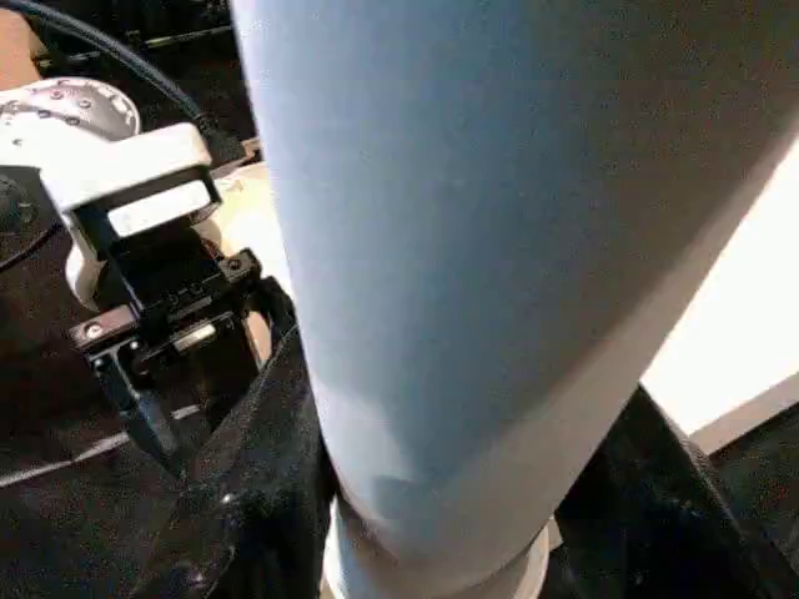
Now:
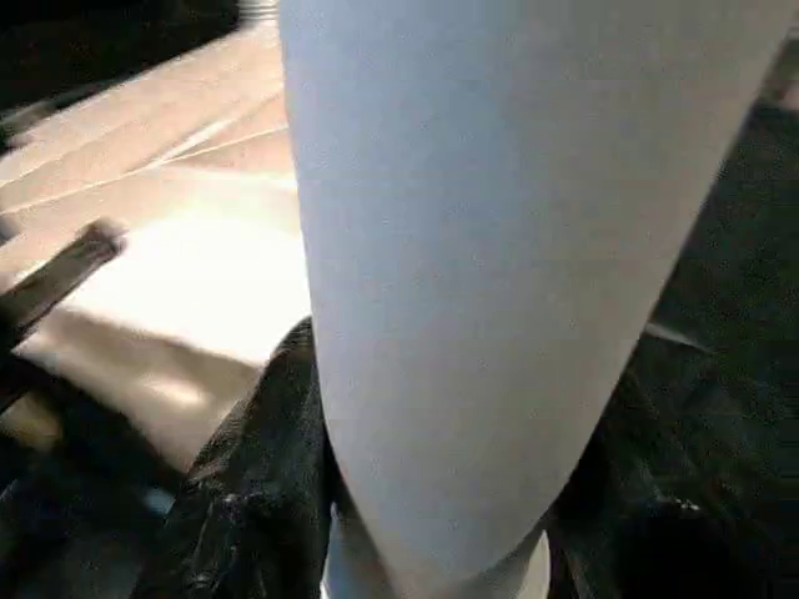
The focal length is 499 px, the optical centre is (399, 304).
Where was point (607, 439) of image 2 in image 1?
on the gripper
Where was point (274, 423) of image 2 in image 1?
on the gripper
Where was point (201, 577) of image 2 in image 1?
on the gripper
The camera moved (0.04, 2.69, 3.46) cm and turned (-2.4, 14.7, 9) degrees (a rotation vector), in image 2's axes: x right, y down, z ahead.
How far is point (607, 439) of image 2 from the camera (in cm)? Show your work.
Match in image 1: it moves with the camera, so can't triangulate
Estimated depth ≈ 7.0 cm
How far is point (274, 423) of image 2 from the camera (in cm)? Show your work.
Match in image 1: it moves with the camera, so can't triangulate
Estimated depth ≈ 6.8 cm
